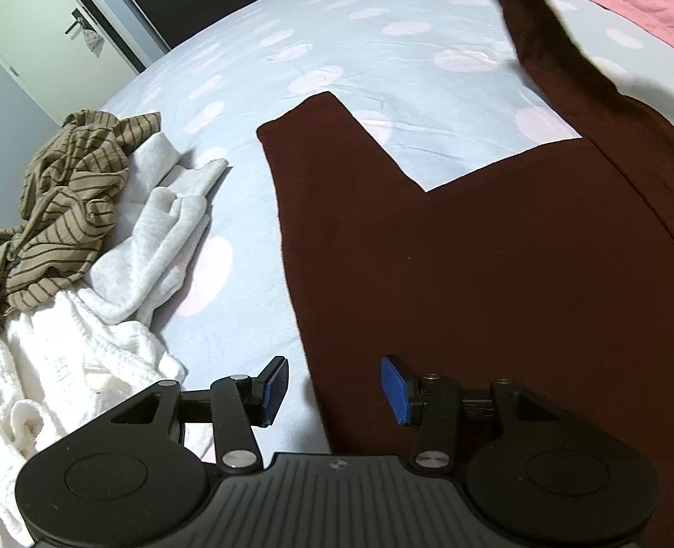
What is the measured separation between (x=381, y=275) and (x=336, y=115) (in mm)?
185

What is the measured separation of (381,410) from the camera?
0.157 meters

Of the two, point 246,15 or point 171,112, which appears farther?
point 246,15

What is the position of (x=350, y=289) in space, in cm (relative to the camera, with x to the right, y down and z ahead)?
(0.8, 0.9, 19.6)

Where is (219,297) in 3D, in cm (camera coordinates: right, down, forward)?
(-8.8, 1.7, 23.5)

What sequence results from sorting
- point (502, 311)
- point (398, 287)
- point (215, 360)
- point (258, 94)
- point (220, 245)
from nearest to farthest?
point (502, 311)
point (398, 287)
point (215, 360)
point (220, 245)
point (258, 94)

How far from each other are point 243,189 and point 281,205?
6.3cm

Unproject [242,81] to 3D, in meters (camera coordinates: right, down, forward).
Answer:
(-0.147, -0.302, 0.436)

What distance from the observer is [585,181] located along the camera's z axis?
17.8 cm

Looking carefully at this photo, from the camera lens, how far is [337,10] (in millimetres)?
504

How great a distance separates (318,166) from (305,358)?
157mm

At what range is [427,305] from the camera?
17.7cm

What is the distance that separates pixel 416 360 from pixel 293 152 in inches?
8.23

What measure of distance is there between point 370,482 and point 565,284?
6.50 inches

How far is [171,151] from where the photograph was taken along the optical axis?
318 millimetres

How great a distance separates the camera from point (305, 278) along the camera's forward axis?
8.12 inches

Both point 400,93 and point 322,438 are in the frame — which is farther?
point 400,93

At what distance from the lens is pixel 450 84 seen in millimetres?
276

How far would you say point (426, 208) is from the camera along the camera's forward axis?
0.208 m

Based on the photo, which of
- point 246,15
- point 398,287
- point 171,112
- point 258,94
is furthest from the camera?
point 246,15

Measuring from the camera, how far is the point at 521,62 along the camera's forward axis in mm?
243

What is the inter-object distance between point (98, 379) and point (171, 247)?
0.119 metres

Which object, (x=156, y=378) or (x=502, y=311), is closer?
(x=502, y=311)
